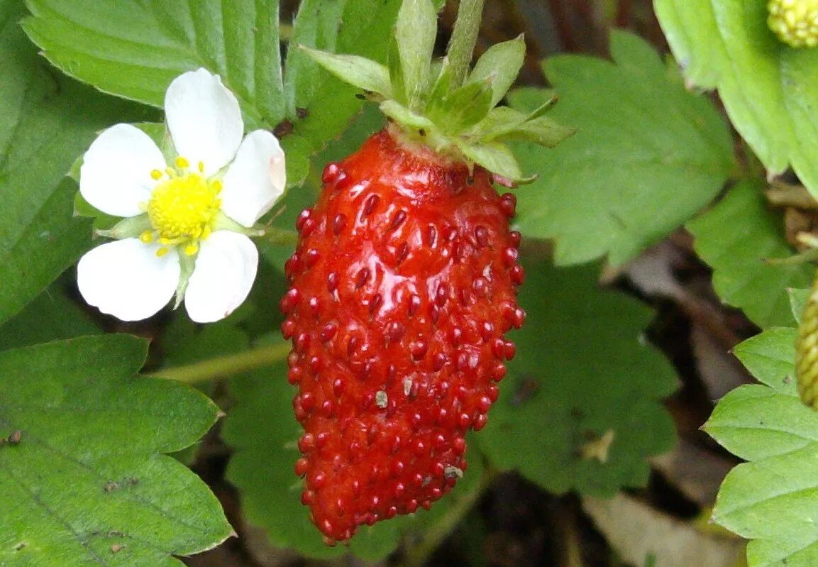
<question>What's the red strawberry seen at (396, 330)'s width in cm?</question>
<answer>1.4 cm</answer>
<question>At what distance from the camera does the white petal seen at (203, 119) appear in cm?</question>
<answer>8.6 cm</answer>
<question>Tell me the width of the white flower seen at (180, 206) in the real world. Give it in cm.</question>
<answer>1.5 cm</answer>
